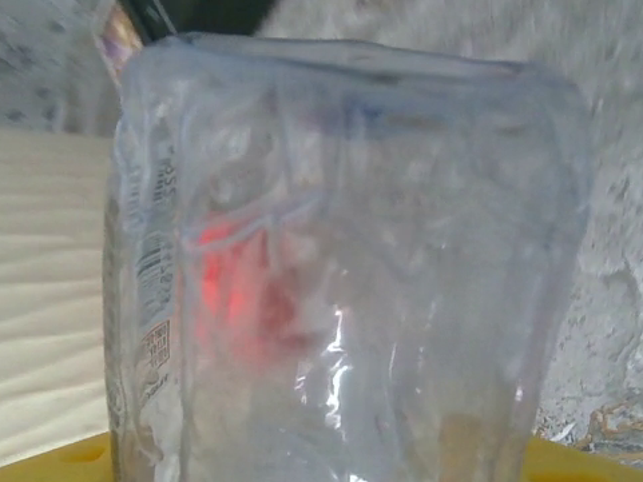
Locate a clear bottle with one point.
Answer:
[341, 306]

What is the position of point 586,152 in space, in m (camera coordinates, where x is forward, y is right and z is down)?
(0.153, 0.075, -0.025)

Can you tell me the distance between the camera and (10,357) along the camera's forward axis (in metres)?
0.17

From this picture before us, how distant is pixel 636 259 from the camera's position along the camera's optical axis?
148 mm

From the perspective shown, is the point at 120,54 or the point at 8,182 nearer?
the point at 8,182

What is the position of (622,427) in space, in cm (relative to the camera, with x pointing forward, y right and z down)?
(15.5, 8.7, 5.4)

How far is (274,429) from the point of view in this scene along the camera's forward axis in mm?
71

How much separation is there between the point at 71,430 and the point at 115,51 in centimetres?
21.0

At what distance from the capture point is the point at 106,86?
1.135ft

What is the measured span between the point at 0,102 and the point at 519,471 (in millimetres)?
478

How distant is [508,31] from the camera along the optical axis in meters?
0.16

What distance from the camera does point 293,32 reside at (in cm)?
22.4

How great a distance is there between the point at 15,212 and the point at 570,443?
0.21 m

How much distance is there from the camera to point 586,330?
158mm

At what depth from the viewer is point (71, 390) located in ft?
0.62

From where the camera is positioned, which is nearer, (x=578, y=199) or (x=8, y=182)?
(x=578, y=199)

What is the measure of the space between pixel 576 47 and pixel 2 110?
1.444ft
